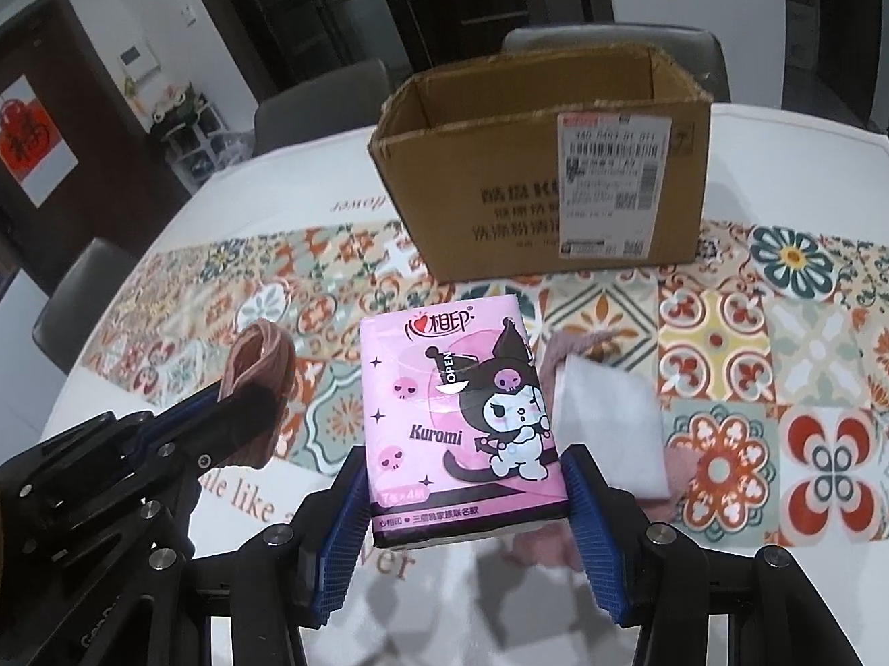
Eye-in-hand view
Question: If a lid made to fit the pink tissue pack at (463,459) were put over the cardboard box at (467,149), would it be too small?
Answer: yes

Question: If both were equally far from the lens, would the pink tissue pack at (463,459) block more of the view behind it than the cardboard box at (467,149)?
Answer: no

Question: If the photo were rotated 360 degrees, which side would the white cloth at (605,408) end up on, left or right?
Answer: right

